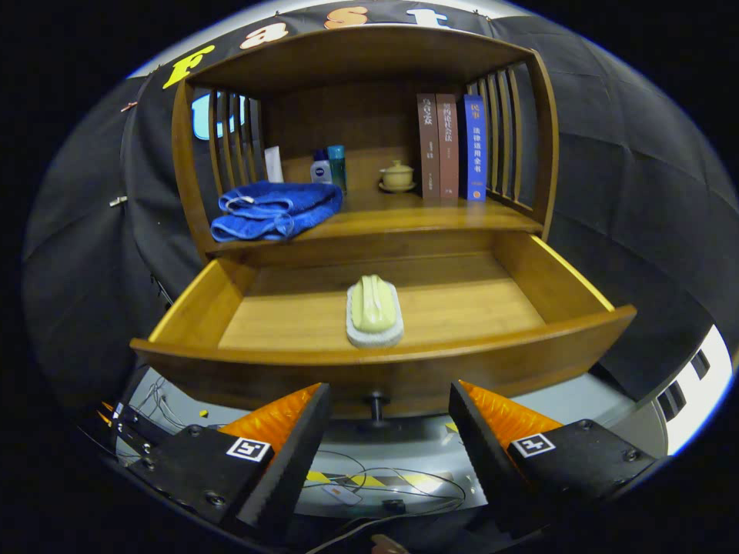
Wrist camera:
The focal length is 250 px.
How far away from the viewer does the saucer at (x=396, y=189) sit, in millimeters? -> 522 millimeters.
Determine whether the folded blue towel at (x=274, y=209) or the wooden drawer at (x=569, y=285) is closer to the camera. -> The wooden drawer.
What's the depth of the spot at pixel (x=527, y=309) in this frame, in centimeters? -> 32.4 centimeters.
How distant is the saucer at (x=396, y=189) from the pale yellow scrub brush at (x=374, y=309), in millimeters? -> 343 millimeters.
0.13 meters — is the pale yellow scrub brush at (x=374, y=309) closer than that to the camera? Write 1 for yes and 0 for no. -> 0
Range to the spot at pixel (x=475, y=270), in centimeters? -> 42.7 centimeters.
